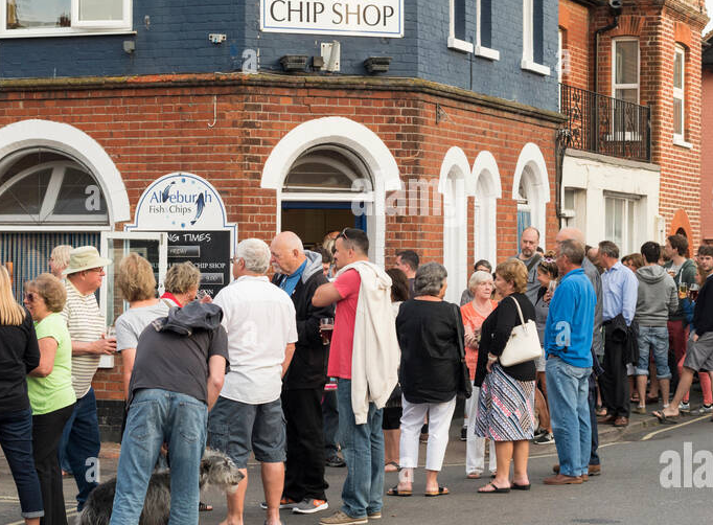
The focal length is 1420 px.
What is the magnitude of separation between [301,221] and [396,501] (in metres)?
5.56

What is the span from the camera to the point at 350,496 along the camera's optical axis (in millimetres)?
10300

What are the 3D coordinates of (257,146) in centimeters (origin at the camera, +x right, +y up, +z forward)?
(-103, 120, 1480)

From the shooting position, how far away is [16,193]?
15969mm

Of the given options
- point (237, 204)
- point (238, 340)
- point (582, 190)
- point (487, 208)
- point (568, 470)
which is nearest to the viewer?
point (238, 340)

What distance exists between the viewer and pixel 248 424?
32.0 ft

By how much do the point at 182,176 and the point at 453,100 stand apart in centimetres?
334

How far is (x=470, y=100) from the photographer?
16615 millimetres

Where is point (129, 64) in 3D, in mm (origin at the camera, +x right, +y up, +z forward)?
(-2430, 2119, 15240)

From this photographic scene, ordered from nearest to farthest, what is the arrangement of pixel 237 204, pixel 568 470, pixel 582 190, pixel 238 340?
pixel 238 340, pixel 568 470, pixel 237 204, pixel 582 190

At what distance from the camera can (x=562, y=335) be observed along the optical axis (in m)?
11.6

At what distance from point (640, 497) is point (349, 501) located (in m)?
2.41

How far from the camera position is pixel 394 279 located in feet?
39.8

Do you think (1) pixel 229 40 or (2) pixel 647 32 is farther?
(2) pixel 647 32

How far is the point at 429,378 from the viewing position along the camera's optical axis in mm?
11184

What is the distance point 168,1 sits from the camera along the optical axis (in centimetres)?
1505

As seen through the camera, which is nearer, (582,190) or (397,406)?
(397,406)

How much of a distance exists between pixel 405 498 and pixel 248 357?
2513 millimetres

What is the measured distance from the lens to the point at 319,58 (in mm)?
14963

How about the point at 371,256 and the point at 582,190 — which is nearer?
the point at 371,256

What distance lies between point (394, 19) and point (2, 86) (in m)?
4.32

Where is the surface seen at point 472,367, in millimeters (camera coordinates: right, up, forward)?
(1084, -985, 13278)

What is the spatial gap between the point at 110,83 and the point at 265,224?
227 cm
